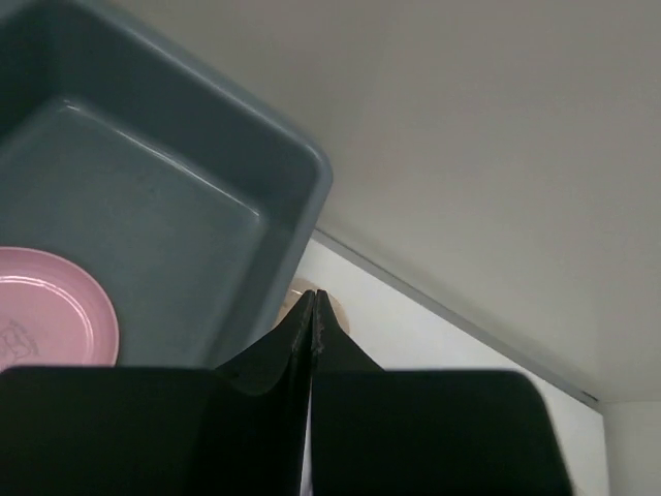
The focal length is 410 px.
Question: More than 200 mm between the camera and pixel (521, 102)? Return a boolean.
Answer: True

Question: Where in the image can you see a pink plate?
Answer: (52, 309)

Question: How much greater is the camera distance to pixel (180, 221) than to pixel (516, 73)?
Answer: About 166 mm.

